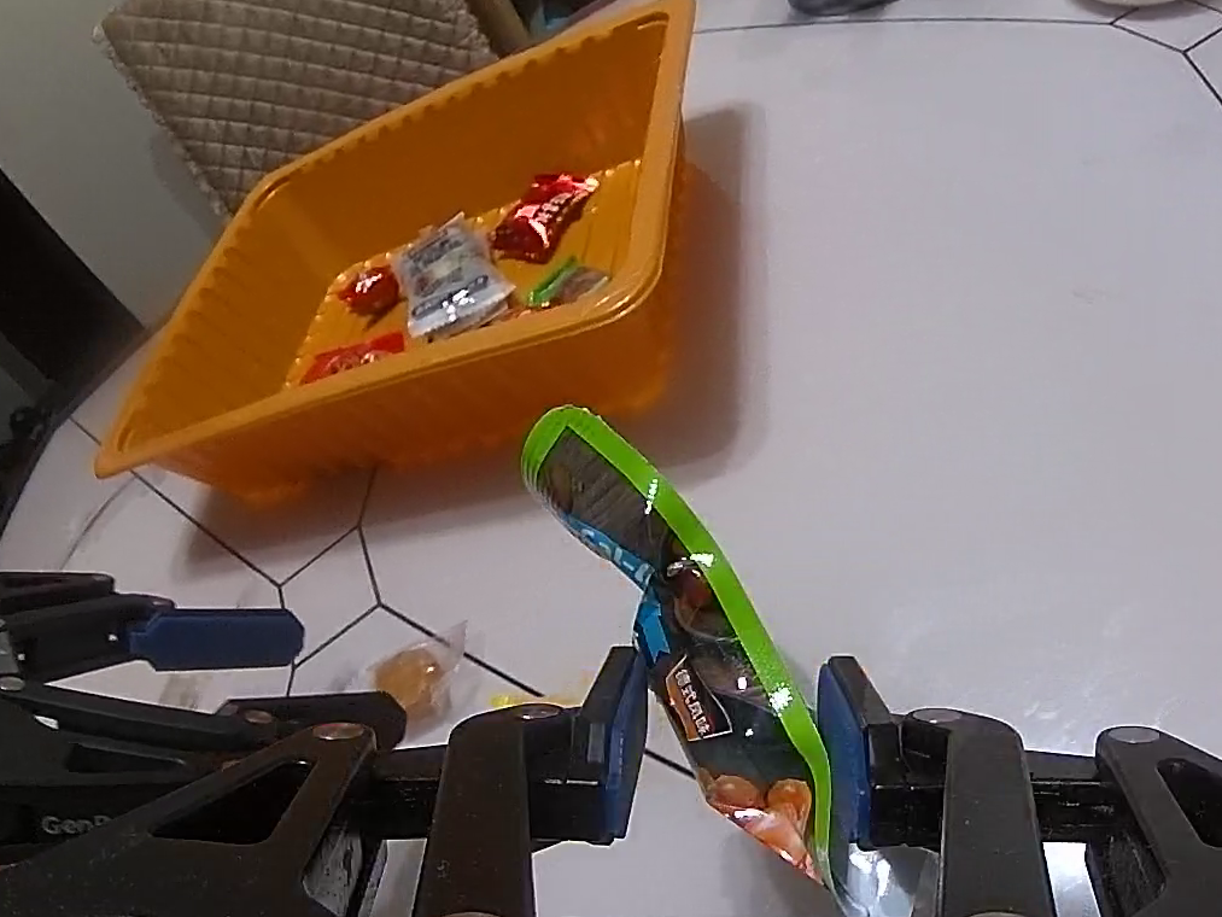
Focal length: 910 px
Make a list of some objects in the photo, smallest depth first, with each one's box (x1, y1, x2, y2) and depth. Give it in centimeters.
- red candy wrapper: [300, 329, 407, 384]; 35.8 cm
- red candy wrapper: [490, 173, 600, 263]; 38.8 cm
- red candy wrapper: [339, 264, 403, 320]; 41.0 cm

